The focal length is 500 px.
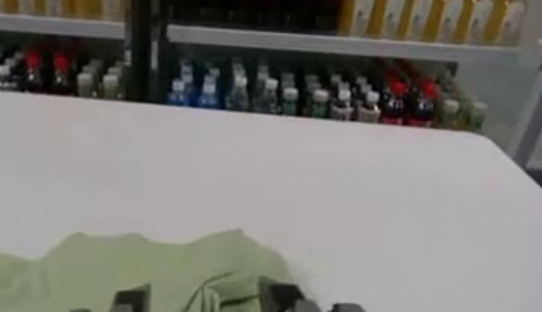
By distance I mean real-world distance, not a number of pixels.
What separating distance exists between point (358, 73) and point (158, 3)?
2.097 ft

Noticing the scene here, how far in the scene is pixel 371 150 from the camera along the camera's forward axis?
568mm

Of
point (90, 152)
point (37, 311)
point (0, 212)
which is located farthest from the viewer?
point (90, 152)

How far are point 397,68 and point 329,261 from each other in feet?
3.96

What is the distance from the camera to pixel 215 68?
1.46 meters

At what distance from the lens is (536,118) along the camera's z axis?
122.7 cm

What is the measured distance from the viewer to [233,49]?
151.7 centimetres

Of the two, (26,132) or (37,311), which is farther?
(26,132)

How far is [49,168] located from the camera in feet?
1.46

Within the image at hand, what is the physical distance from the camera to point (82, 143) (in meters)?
0.49

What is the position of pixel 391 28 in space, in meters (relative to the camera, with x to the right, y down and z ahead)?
(0.292, -0.315, 1.325)

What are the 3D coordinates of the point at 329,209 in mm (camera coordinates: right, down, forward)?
(50, 48, 457)

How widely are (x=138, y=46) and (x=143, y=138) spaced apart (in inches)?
28.71

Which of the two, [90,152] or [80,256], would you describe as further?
[90,152]

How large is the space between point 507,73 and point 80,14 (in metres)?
1.11

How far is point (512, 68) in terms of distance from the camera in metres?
1.38

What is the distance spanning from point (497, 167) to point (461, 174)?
5.7cm

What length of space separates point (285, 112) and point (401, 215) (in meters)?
0.94

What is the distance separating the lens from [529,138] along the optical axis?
1248mm

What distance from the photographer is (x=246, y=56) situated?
1.51 metres

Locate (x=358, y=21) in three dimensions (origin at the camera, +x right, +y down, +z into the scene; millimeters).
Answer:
(209, -329, 1310)

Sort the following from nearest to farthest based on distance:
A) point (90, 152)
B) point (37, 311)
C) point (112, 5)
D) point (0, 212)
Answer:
point (37, 311)
point (0, 212)
point (90, 152)
point (112, 5)

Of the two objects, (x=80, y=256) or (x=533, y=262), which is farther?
(x=533, y=262)
